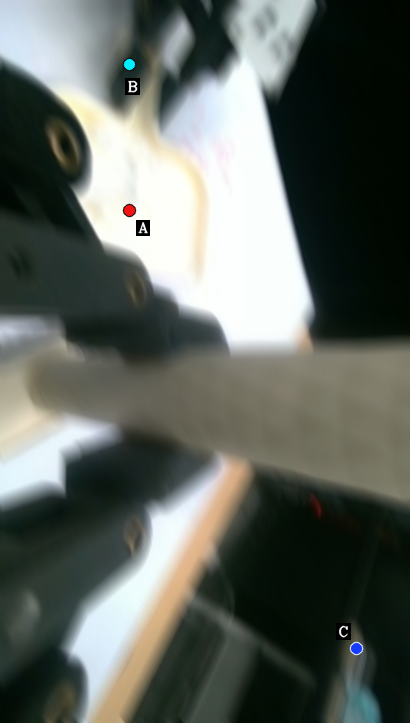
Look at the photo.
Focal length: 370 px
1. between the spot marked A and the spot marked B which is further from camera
The spot marked A
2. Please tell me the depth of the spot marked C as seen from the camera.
98.8 cm
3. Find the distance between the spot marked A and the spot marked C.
122.0 cm
